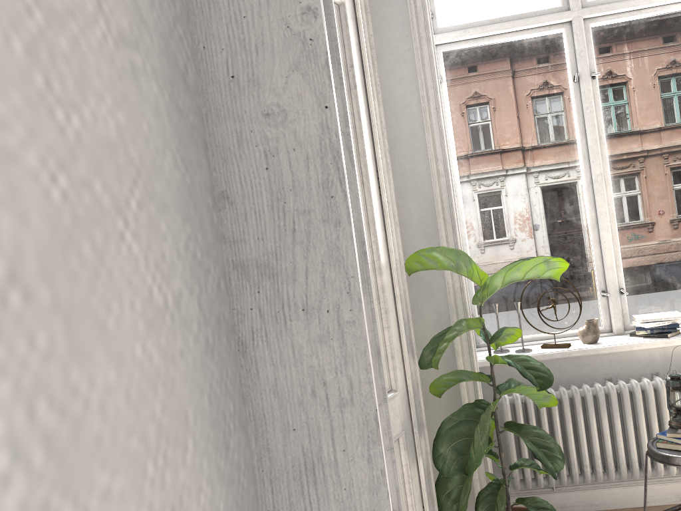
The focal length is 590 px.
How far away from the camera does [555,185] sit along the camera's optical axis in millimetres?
3589

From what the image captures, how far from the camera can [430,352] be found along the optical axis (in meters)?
2.62

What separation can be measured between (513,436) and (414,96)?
6.33 ft

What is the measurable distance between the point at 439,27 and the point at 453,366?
206 cm

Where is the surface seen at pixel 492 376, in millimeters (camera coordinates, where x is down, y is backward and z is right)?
(530, -2690, 693)

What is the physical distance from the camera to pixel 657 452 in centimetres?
279

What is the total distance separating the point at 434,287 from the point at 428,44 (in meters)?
1.30

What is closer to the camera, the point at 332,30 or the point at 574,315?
the point at 332,30

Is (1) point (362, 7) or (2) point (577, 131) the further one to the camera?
(2) point (577, 131)

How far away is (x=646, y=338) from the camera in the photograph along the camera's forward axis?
3.34m

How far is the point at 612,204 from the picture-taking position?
354 cm

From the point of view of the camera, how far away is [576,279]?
359cm

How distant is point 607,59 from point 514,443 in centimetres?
232

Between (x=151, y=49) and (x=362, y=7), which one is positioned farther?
(x=362, y=7)

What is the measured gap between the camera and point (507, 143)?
361 centimetres

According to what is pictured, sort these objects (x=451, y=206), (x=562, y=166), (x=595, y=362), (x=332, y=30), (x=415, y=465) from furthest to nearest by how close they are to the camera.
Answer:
(x=562, y=166) → (x=595, y=362) → (x=451, y=206) → (x=415, y=465) → (x=332, y=30)

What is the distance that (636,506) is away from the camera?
11.0ft

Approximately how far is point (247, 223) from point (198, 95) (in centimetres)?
5

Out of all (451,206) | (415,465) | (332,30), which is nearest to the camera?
(332,30)

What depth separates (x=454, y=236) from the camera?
10.3 ft

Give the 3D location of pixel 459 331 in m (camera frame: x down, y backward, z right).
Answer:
(0.32, -2.65, 0.54)

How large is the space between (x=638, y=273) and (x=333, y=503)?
378 centimetres

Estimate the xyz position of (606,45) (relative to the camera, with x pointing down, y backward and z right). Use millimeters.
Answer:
(-1287, -3532, 1591)
